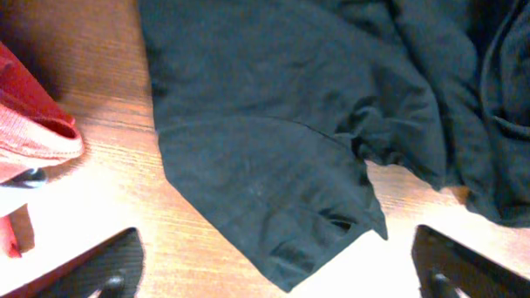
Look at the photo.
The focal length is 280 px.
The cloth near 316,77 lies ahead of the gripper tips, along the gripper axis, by 13.7 centimeters.
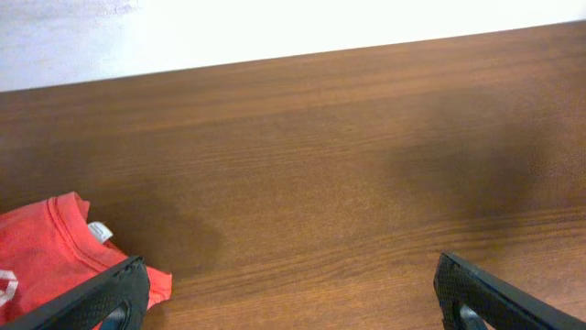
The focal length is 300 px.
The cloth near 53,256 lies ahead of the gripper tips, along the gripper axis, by 14.3 centimeters.
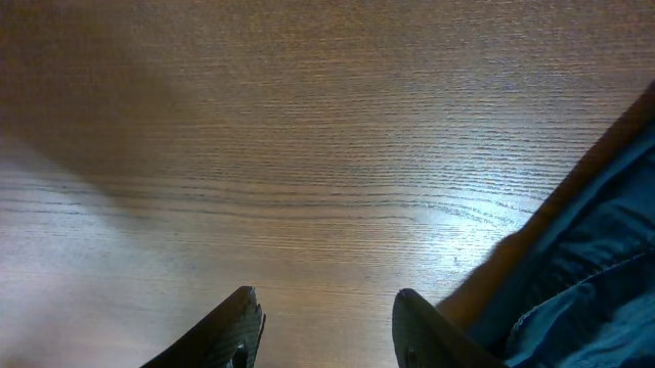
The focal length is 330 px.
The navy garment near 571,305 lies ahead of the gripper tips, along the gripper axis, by 8.4 centimeters.
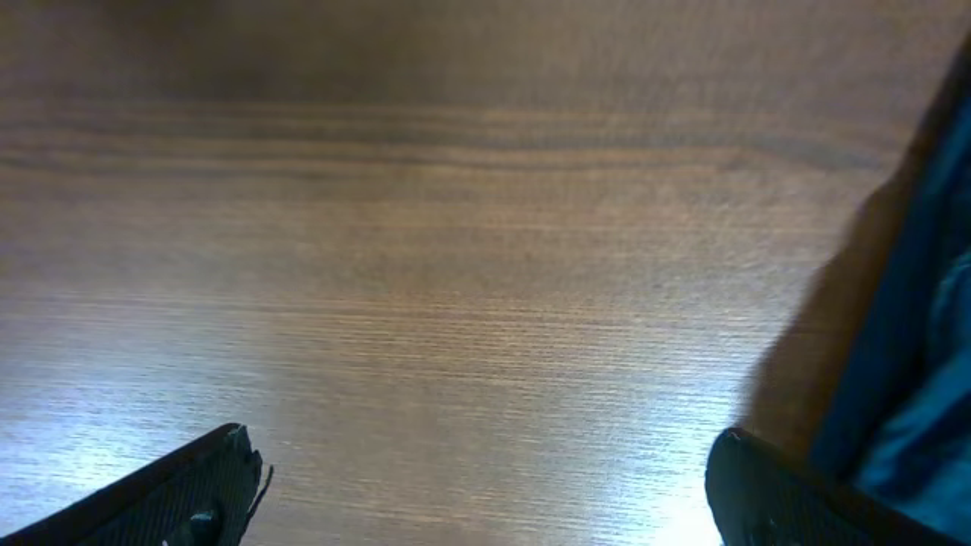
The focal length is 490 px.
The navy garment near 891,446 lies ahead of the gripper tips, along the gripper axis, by 6.9 centimeters.
